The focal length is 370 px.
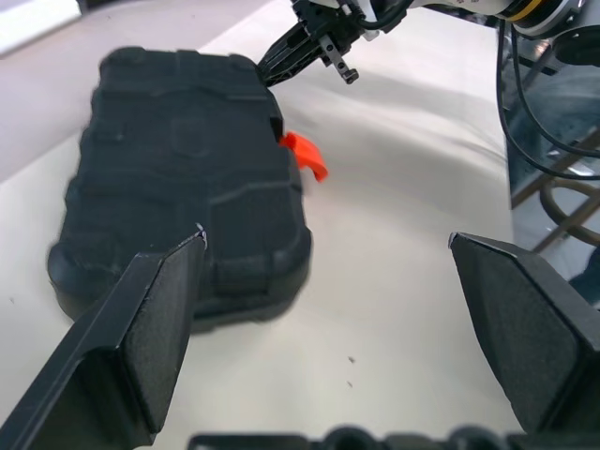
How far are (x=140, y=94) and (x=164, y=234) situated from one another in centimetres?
13.0

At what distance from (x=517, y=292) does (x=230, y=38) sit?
43.1 centimetres

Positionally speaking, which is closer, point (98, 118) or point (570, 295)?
point (570, 295)

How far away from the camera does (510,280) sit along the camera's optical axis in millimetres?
77

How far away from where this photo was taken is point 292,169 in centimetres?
24.7

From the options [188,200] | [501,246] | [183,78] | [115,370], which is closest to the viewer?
[115,370]

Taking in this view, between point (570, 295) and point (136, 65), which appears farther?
point (136, 65)

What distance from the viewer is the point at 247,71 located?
1.002 ft

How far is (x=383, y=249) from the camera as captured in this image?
0.262 meters

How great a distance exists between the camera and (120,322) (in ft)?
0.203

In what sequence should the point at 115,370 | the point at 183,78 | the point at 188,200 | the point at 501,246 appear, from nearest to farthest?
the point at 115,370, the point at 501,246, the point at 188,200, the point at 183,78

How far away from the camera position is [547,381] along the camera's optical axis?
6.6 centimetres

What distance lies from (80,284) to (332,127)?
0.811 feet

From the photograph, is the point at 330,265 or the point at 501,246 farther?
the point at 330,265

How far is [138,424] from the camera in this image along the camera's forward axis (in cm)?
6.6

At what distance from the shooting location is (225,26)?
43.6 cm

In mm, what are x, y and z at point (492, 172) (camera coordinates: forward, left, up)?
(351, -183, 52)

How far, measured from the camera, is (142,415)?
67 mm

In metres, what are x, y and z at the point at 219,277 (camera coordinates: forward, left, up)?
(0.186, 0.040, -0.025)

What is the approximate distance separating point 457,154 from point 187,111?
0.253 meters

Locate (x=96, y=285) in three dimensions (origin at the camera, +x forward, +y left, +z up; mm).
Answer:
(169, 94, -27)

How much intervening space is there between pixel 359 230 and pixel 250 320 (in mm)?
106

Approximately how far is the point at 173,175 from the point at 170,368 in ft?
0.541
